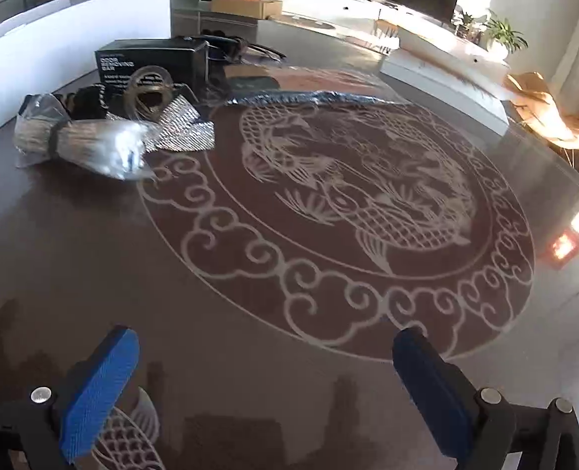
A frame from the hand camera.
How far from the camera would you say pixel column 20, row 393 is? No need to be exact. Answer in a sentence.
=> From the viewpoint of this photo, pixel column 20, row 393 is 87 millimetres away.
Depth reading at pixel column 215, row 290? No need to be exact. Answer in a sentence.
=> The camera's distance to pixel column 215, row 290 comes out to 143 millimetres.
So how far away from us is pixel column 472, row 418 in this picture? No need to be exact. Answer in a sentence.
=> The range from the camera to pixel column 472, row 418 is 57 millimetres.
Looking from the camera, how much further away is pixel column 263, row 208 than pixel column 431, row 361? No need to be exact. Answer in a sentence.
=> The additional distance from the camera to pixel column 263, row 208, beyond pixel column 431, row 361, is 97 millimetres.
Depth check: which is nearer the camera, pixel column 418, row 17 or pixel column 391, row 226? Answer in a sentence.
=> The nearer to the camera, of pixel column 418, row 17 and pixel column 391, row 226, is pixel column 391, row 226.
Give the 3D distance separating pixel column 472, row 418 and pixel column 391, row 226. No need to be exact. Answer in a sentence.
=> Pixel column 472, row 418 and pixel column 391, row 226 sit about 144 millimetres from each other.
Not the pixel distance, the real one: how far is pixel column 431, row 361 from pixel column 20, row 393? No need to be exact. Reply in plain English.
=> Straight-line distance, pixel column 431, row 361 to pixel column 20, row 393: 174 millimetres.
